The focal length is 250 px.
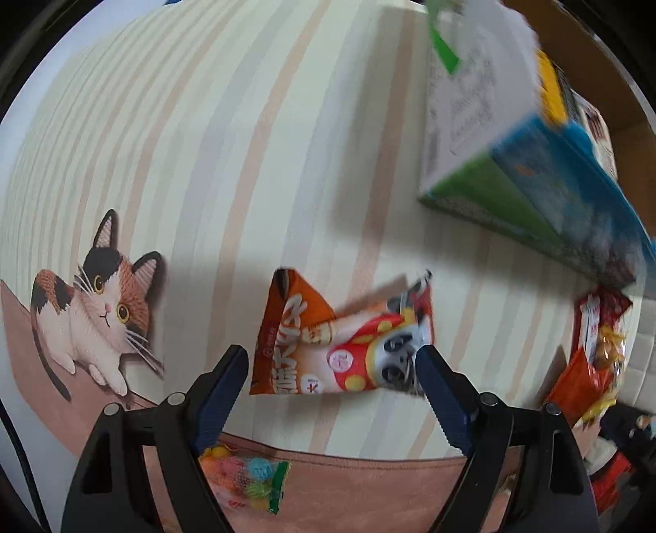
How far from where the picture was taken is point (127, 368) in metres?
0.16

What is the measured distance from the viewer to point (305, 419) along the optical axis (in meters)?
0.16

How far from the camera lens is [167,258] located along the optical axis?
0.15 meters

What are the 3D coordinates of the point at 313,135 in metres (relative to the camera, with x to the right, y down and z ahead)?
(-0.010, -0.096, 0.149)

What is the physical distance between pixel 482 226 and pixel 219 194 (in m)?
0.19

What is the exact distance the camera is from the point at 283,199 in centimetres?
15.2

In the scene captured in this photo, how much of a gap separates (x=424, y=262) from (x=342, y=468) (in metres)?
0.18

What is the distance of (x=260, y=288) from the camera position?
155mm

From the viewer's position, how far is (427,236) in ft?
0.51

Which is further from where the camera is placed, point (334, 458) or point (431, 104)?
point (334, 458)

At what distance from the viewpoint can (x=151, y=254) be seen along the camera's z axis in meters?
0.15

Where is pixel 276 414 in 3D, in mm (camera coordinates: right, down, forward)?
(-38, 99, 162)

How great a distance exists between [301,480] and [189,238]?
0.22 m

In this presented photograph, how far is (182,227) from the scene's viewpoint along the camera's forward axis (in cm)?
15.1

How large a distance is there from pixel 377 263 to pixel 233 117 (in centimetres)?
14.6

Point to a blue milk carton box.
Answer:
[533, 164]
